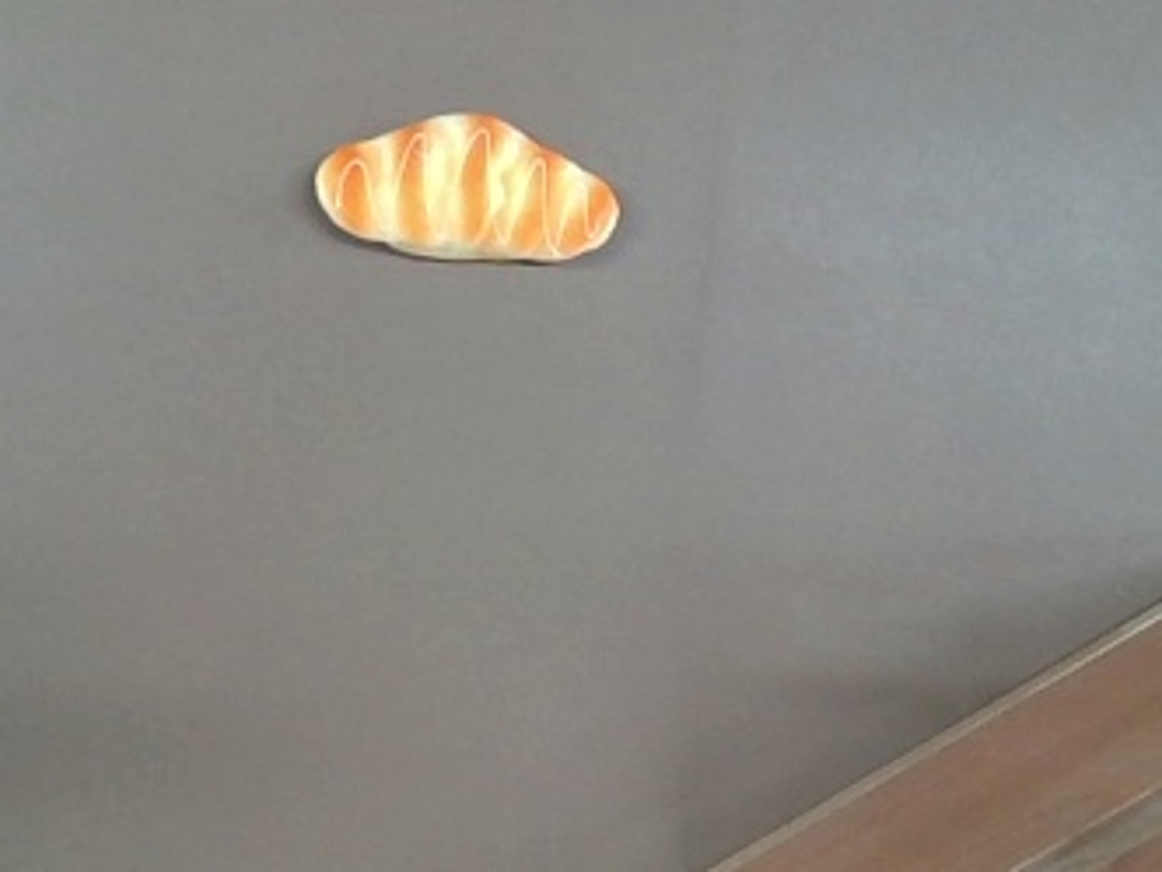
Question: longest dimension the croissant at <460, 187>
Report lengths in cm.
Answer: About 13.5 centimetres

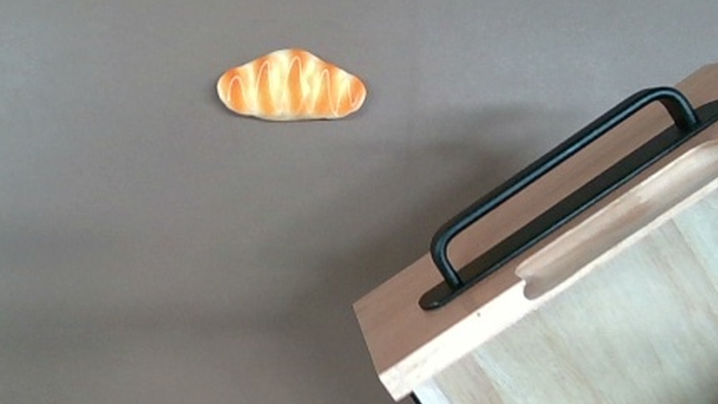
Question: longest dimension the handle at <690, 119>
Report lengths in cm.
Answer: About 16.6 centimetres

